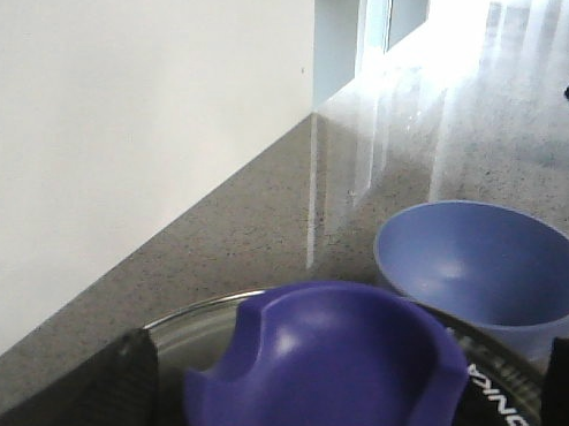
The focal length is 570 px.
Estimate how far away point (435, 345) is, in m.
0.133
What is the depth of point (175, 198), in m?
0.512
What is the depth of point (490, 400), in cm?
16.3
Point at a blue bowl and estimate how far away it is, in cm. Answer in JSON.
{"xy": [325, 407], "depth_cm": 12.9}
